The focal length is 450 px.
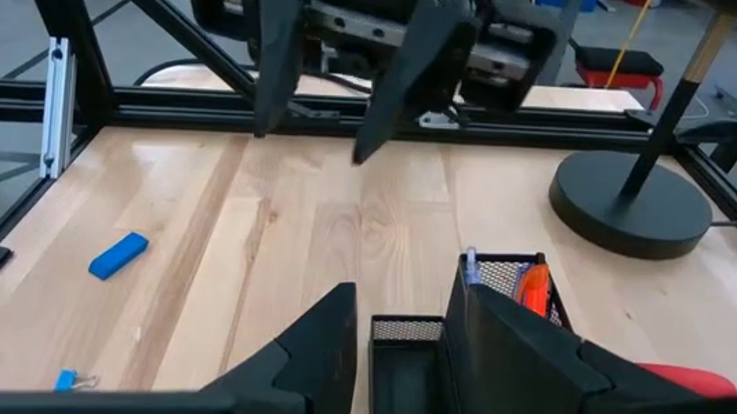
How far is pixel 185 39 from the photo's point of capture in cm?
48.6

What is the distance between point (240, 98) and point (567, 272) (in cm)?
43.0

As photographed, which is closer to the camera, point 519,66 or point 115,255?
point 519,66

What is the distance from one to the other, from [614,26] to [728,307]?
356.5 cm

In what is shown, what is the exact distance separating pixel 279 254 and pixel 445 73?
24.6cm

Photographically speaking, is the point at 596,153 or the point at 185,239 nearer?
the point at 185,239

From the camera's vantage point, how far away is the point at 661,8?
12.479 feet

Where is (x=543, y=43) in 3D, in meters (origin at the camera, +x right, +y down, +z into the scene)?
(0.078, -0.073, 0.202)

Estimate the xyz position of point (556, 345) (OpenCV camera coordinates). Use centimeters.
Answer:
(3.0, 2.2, 7.1)

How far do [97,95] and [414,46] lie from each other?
1.574 ft

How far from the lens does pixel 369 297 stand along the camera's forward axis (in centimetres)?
36.9

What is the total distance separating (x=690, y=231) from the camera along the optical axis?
1.366ft

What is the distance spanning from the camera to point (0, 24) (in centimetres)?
293.2

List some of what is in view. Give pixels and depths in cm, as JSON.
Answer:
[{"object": "small blue block", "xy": [119, 254], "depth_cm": 38.2}, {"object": "orange pen", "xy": [532, 283], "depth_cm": 24.5}]

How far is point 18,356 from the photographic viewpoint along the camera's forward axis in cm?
31.1

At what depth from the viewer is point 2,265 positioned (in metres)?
0.373

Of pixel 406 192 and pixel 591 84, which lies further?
pixel 591 84

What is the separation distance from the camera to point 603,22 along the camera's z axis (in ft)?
11.056
